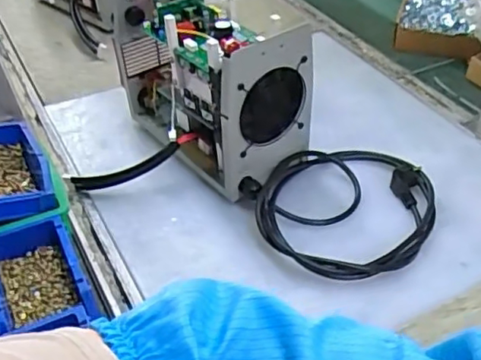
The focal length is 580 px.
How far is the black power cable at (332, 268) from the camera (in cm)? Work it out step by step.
Opposite edges: (255, 215), (436, 215)
Real size ≈ 25.9 cm
Size in the image = 436 − 255 = 181 px
Depth = focal length × real size ÷ size in the image = 580 × 25.9 ÷ 181 = 83.0 cm
